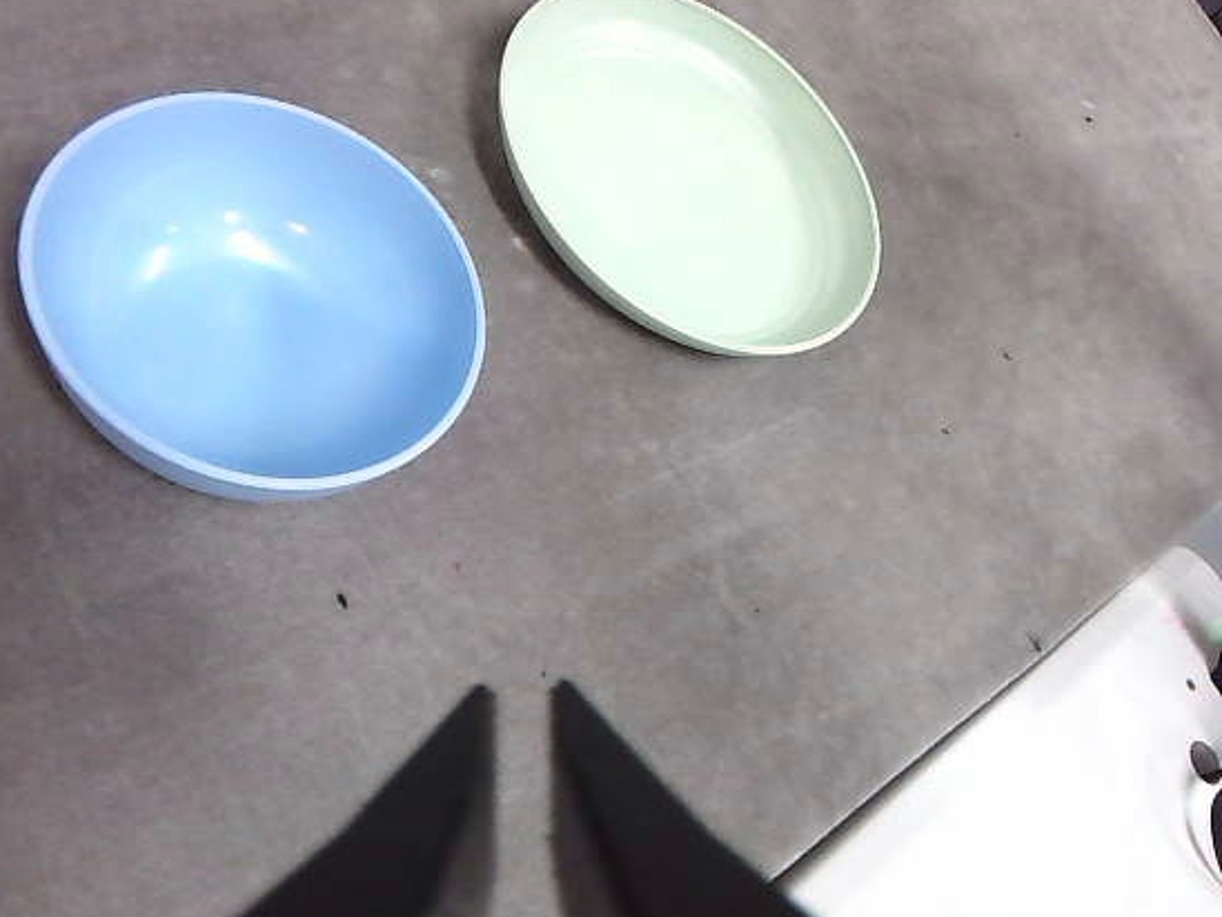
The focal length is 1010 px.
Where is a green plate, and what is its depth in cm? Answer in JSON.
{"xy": [691, 174], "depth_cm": 48.1}
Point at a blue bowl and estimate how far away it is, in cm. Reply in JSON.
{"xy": [254, 308], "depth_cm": 35.0}
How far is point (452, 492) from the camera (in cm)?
36.5
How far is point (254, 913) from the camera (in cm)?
7.6
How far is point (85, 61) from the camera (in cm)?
36.8
